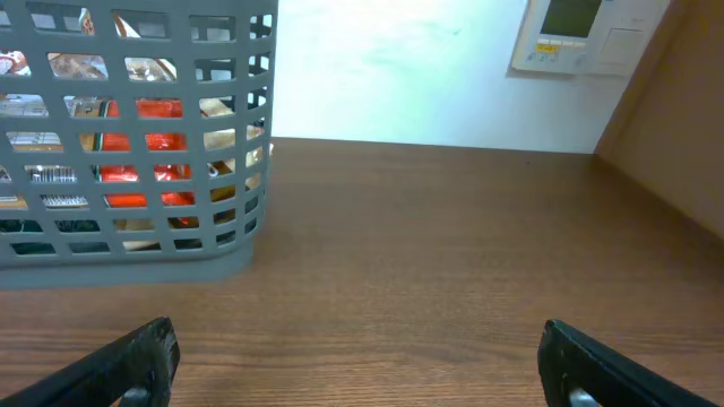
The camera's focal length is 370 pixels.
- deeper object, the spot at (x=227, y=207) vs the spot at (x=698, y=171): the spot at (x=698, y=171)
- the spot at (x=63, y=175) camera distance: 23.4 centimetres
- depth to the spot at (x=632, y=292): 37.5 centimetres
- less depth (the spot at (x=510, y=77) vs the spot at (x=68, y=36)): the spot at (x=68, y=36)
- distance from camera to the spot at (x=34, y=286): 30.0 centimetres
- the spot at (x=63, y=175) / the spot at (x=698, y=171) distance: 73.6 centimetres
